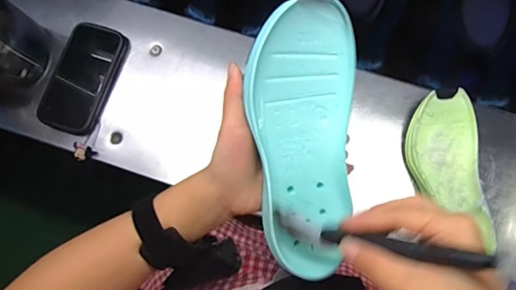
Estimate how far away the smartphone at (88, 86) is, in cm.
56.5
